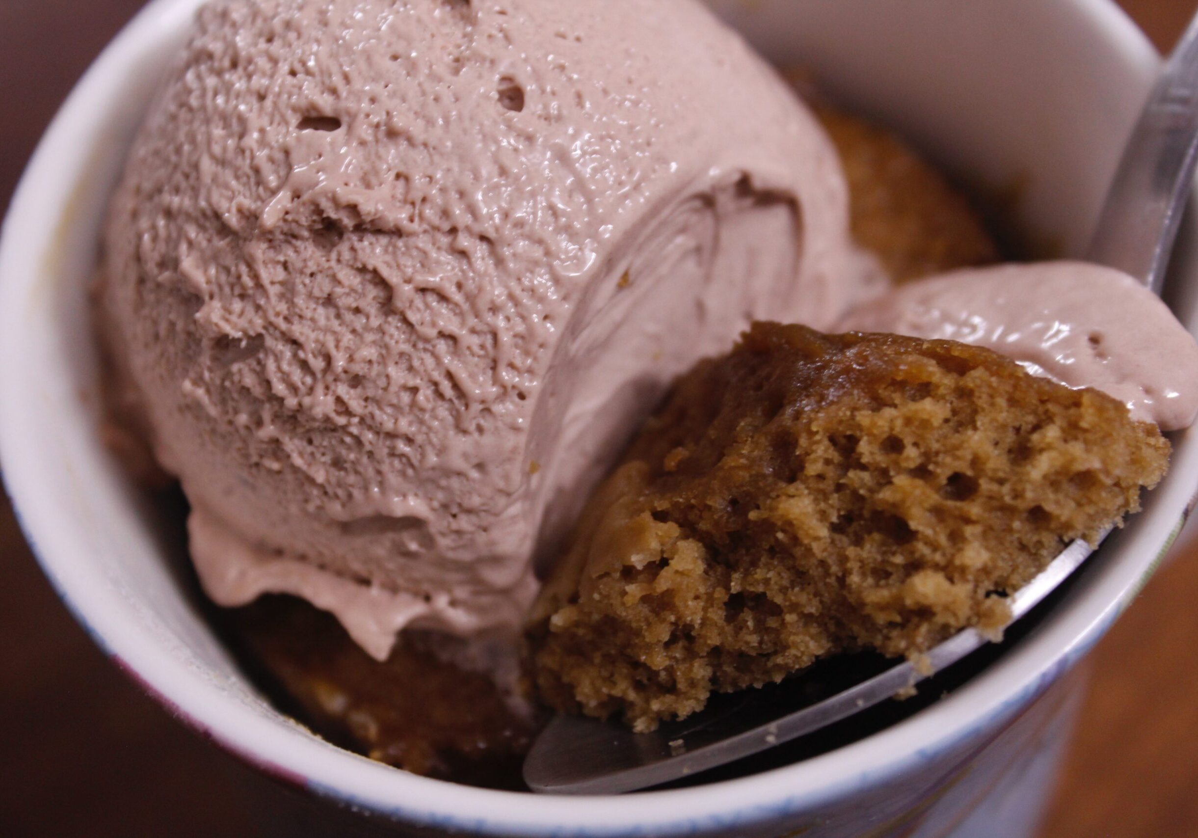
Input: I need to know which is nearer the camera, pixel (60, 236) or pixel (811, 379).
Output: pixel (811, 379)
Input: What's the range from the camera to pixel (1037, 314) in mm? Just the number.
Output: 108
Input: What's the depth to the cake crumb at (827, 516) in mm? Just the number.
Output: 95
